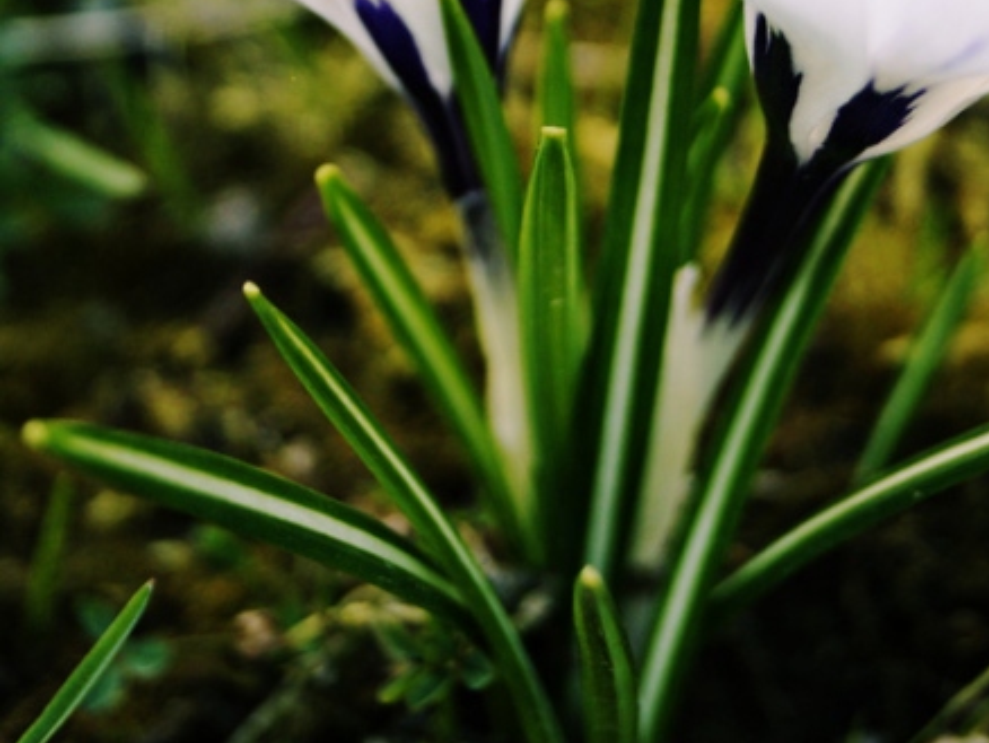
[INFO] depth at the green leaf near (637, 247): 207 mm.
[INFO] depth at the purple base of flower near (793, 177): 200 mm.
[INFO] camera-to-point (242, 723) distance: 249 mm.
